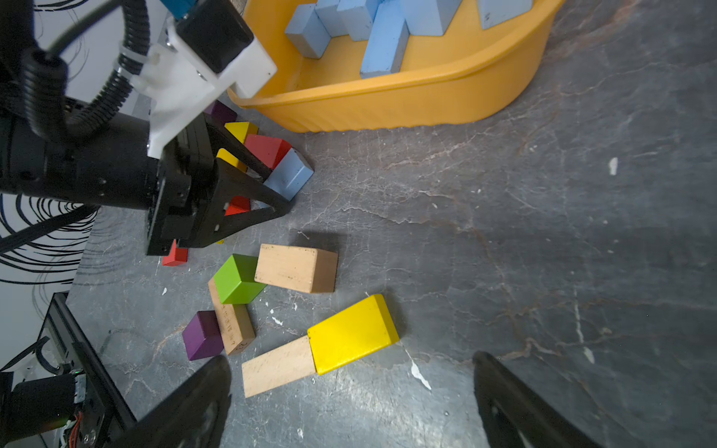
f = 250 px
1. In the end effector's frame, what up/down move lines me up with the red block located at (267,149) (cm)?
Up: 3.6 centimetres.
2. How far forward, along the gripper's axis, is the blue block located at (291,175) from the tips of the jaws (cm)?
Roughly 16.0 centimetres.
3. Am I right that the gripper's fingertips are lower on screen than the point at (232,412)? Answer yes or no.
No.
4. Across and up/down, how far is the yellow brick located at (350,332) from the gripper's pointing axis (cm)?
Left: 0.1 centimetres, then down: 4.8 centimetres.
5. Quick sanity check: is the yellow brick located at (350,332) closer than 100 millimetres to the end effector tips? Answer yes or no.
Yes.
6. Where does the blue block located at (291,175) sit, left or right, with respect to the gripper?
Left.
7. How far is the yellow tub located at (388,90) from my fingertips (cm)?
Roughly 12.7 centimetres.
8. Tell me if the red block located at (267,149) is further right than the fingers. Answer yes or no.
No.
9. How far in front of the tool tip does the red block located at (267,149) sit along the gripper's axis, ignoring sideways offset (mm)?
Roughly 195 millimetres.
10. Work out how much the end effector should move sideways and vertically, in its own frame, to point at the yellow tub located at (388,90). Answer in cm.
Right: 1.9 centimetres, then up: 8.7 centimetres.
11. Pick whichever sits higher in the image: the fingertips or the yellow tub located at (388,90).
The yellow tub located at (388,90).
